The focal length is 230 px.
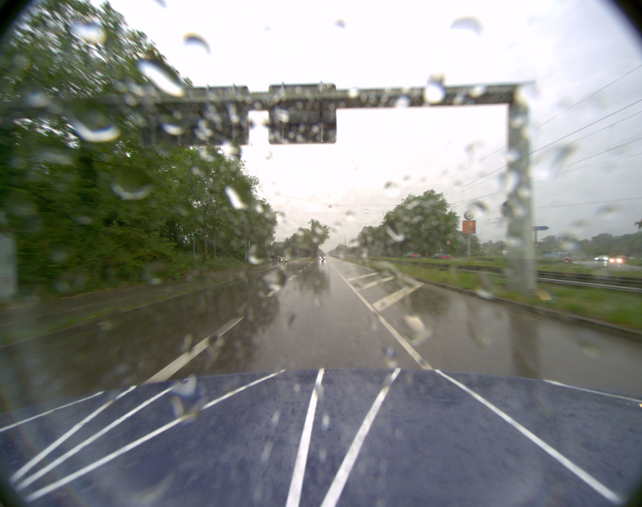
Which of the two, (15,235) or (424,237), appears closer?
(15,235)

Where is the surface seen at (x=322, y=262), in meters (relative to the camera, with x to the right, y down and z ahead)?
(0.01, 2.00, 72.51)

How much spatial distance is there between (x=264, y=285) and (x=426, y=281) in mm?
8754

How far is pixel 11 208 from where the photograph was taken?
7.09m

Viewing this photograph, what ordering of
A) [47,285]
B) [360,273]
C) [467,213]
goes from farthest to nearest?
[467,213] > [360,273] > [47,285]

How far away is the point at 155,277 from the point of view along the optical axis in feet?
42.0

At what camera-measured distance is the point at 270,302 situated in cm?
808

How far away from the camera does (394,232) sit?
231ft

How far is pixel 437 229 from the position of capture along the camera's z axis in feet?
194

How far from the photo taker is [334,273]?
19497 mm

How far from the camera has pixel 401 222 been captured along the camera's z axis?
211ft

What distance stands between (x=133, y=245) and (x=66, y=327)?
10626 millimetres

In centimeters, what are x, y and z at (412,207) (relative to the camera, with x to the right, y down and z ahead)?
(2398, -1290, 6017)

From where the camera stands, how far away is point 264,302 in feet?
26.6

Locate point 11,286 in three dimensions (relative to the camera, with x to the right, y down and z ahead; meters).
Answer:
(-9.84, 0.95, 7.13)

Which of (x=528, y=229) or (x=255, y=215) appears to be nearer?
(x=528, y=229)

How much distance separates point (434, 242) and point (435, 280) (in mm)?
59443

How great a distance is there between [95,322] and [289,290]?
660 cm

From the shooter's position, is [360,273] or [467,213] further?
[467,213]

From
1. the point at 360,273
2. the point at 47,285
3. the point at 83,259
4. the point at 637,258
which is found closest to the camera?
the point at 47,285

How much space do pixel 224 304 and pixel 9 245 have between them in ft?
22.0

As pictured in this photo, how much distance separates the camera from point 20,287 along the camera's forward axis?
298 inches

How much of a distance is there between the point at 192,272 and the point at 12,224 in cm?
1008
